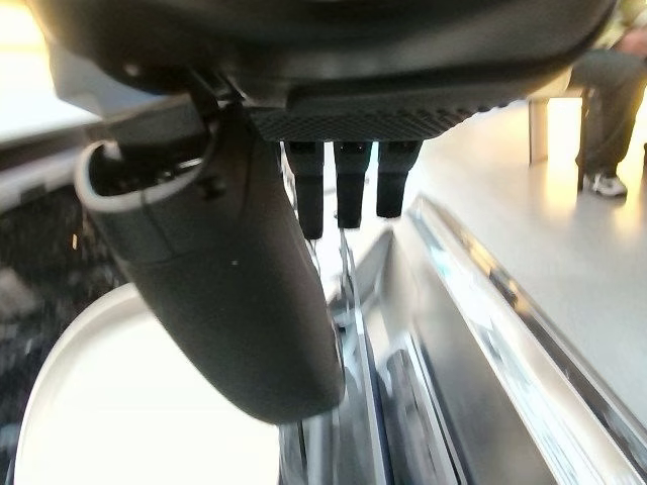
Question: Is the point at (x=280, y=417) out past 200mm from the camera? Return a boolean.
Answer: false

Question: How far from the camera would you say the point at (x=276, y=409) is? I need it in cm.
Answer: 8.8cm

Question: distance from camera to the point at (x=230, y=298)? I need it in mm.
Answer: 62mm

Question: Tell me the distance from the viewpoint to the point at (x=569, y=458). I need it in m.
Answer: 0.157m

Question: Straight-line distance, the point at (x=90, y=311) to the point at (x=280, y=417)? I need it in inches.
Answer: 8.7in

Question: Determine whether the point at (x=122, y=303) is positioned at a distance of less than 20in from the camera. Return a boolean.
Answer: true

